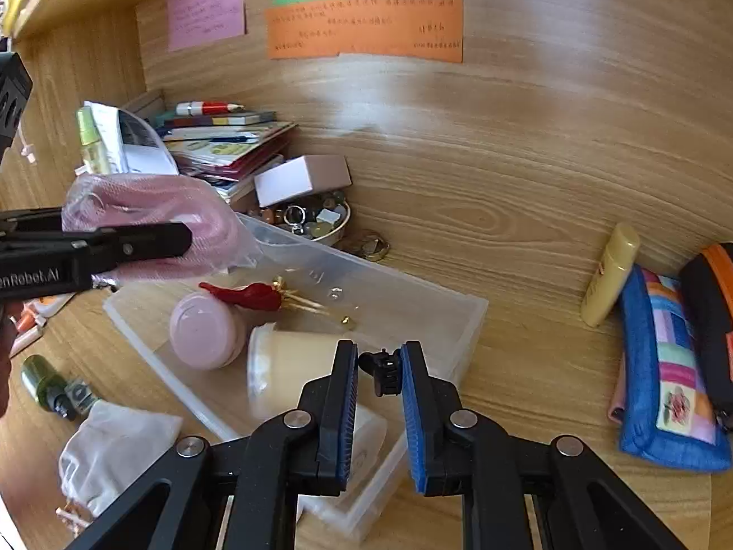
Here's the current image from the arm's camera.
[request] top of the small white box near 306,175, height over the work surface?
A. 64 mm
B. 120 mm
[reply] B
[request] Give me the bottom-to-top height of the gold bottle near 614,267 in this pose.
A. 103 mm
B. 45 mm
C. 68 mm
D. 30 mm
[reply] A
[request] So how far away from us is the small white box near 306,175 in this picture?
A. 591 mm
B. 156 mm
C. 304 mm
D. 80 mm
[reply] C
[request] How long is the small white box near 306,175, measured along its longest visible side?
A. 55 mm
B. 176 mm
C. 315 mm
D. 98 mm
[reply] D
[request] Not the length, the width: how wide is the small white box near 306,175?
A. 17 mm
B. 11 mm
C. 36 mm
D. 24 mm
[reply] C
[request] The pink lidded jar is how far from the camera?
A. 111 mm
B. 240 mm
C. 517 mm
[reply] B
